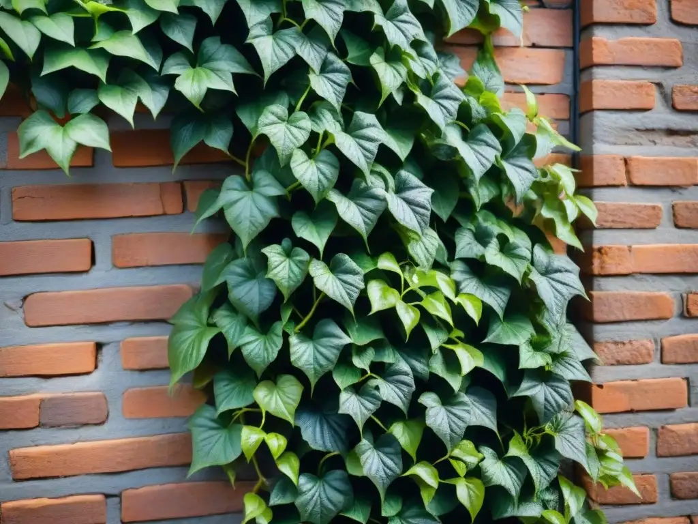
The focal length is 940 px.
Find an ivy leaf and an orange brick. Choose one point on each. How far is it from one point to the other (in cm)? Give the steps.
Ivy leaf: pixel (317, 350), depth ≈ 106.3 cm
Orange brick: pixel (96, 457), depth ≈ 110.6 cm
Difference across the image ≈ 29.1 cm
Depth difference = 110.6 − 106.3 = 4.3 cm
Distance = √(difference across the image² + depth difference²) = √(29.1² + 4.3²) = 29.4 cm
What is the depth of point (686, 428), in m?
1.209
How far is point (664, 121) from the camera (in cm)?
120.3
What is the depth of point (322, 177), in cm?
106.1
